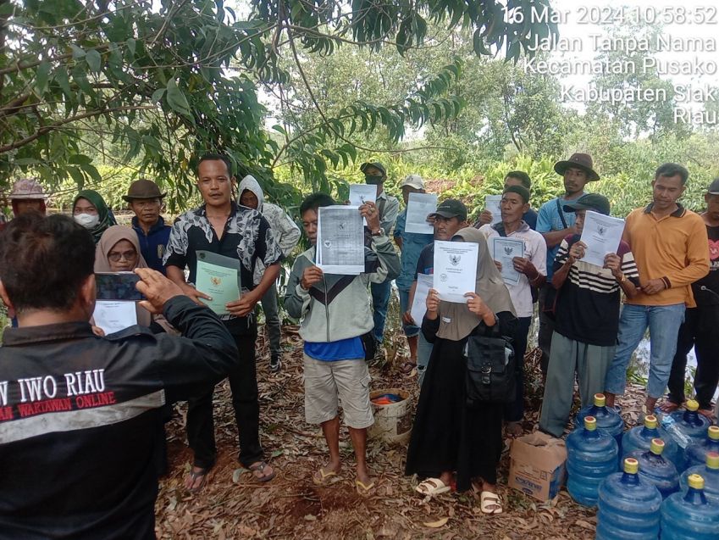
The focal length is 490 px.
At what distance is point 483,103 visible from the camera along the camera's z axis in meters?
16.3

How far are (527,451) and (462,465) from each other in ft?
1.58

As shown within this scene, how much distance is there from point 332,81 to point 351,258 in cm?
891

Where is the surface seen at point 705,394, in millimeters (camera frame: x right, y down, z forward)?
(3183, 1144, 4525)

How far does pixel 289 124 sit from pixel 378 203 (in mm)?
1280

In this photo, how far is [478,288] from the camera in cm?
328

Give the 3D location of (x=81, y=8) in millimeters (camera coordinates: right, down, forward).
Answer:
(-1536, -1446, 2724)

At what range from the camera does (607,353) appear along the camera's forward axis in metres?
3.75

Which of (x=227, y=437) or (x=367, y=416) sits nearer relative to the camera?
(x=367, y=416)

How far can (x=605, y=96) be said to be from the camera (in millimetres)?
20227

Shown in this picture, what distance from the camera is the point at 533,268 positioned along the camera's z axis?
12.9ft

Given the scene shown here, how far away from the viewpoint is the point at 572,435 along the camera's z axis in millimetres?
3522

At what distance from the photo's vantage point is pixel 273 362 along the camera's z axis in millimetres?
5610

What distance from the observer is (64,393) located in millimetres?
1320

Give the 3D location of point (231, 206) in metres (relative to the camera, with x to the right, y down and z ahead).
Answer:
(-0.89, -0.44, 3.43)

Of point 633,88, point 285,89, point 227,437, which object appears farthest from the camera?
point 633,88

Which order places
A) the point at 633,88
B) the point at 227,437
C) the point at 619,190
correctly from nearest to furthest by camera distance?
the point at 227,437
the point at 619,190
the point at 633,88

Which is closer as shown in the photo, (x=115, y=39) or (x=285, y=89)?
(x=115, y=39)

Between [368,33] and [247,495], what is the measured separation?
11.2ft

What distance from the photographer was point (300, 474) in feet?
12.2

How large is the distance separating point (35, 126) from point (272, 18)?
2.04 m

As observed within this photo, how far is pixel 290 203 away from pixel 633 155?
47.4 ft
